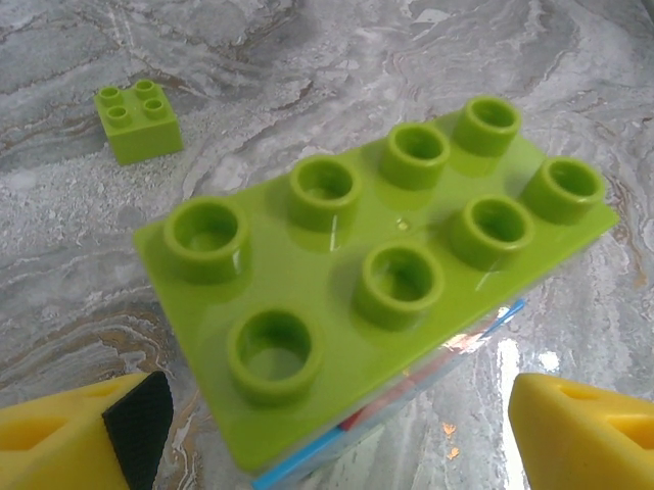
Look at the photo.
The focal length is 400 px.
Operator: Before grasping the green toy block near (x=137, y=116), should you move the gripper right? (Y/N)
Robot: N.
Operator: the move, not forward, that aims the claw at the green building block near (x=310, y=285) in cm? Count right and down as positive.
Robot: -0.4, -4.5
Operator: Distance from the jaw tips to the green toy block near (x=137, y=116) along the approach axis in cm?
Robot: 12.5
